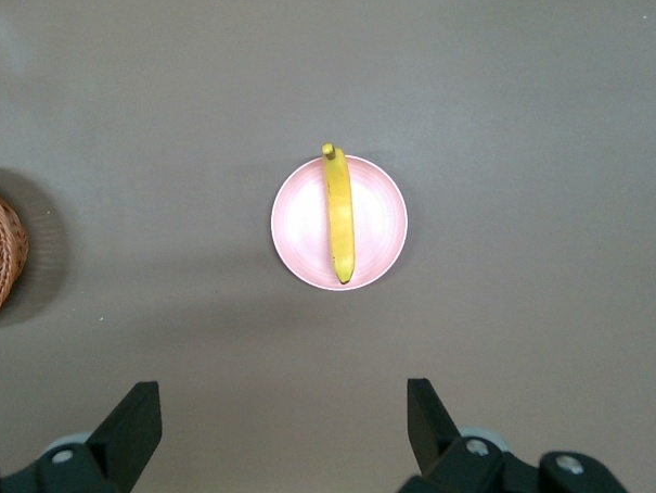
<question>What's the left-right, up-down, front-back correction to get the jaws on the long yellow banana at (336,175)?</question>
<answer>right: 48 mm, up: 91 mm, forward: 408 mm</answer>
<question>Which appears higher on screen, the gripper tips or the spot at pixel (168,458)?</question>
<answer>the gripper tips</answer>
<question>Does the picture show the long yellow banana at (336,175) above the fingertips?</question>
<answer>yes</answer>
